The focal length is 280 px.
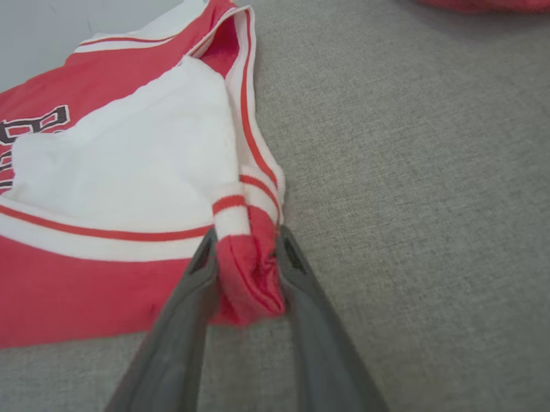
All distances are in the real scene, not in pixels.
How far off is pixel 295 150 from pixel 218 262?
0.221ft

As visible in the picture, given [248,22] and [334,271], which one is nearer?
[334,271]

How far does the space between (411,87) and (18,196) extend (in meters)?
0.204

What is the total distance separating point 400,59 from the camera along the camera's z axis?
0.497 ft

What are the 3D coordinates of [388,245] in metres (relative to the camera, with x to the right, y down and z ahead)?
(0.039, 0.014, 0.101)

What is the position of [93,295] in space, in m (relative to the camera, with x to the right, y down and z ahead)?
(-0.069, 0.034, 0.102)

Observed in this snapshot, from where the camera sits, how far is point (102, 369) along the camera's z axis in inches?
3.80

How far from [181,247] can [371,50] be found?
0.148 m

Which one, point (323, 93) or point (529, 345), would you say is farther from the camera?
point (323, 93)

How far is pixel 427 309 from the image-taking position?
0.090 m

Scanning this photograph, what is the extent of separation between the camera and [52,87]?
209mm

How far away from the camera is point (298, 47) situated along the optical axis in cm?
17.9

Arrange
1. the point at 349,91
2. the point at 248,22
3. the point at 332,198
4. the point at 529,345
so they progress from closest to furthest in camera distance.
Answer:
the point at 529,345 < the point at 332,198 < the point at 349,91 < the point at 248,22

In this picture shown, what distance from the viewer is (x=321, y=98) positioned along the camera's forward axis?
14.6 cm

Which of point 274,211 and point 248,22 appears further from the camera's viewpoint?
point 248,22

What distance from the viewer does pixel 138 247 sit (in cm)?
10.8

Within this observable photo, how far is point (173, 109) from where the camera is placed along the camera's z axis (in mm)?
142

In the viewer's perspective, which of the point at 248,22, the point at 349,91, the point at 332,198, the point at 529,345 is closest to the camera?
the point at 529,345

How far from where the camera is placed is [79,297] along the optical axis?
103 mm

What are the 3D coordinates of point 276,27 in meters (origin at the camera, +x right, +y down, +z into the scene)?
(0.001, -0.130, 0.203)

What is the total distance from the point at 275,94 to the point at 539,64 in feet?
0.414

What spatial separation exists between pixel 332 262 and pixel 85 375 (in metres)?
0.099

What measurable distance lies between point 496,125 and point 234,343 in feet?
0.437
